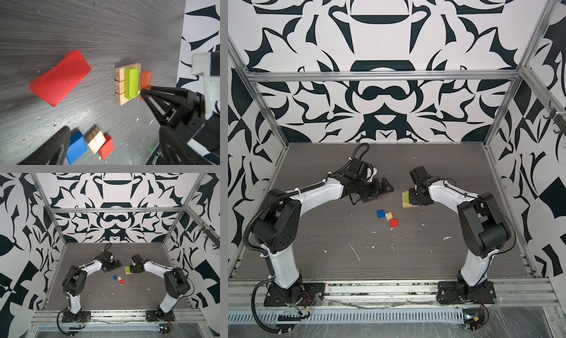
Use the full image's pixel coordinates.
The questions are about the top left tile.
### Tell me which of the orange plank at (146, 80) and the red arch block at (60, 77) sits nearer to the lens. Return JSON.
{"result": "red arch block"}

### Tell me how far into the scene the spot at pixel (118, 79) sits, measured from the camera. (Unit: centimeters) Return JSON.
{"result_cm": 18.8}

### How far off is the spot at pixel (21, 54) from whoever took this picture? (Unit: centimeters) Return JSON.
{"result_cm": 10.1}

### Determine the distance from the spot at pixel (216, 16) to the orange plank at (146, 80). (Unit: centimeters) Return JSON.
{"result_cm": 53.4}

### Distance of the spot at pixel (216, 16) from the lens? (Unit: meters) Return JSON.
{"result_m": 0.386}

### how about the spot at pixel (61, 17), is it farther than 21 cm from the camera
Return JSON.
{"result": false}

